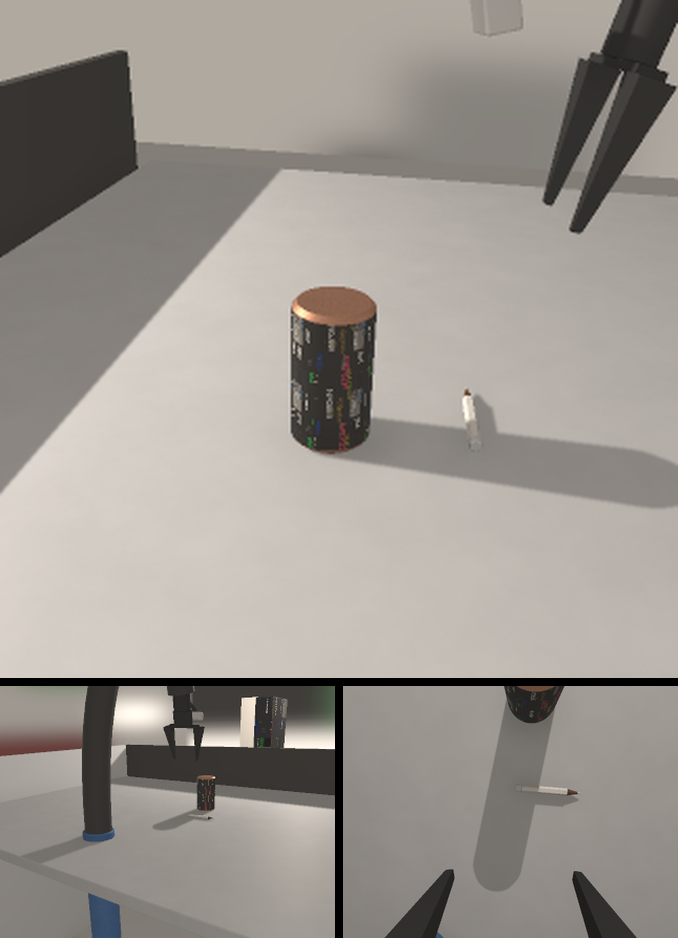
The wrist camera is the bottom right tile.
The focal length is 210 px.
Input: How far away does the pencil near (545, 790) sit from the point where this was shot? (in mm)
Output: 303
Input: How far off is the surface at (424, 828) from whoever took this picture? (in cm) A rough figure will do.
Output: 33
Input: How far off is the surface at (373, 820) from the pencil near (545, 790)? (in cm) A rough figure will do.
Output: 27
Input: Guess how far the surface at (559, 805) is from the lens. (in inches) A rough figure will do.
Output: 12
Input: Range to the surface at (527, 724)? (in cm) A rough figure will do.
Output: 30
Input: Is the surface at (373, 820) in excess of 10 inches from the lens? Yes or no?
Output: Yes
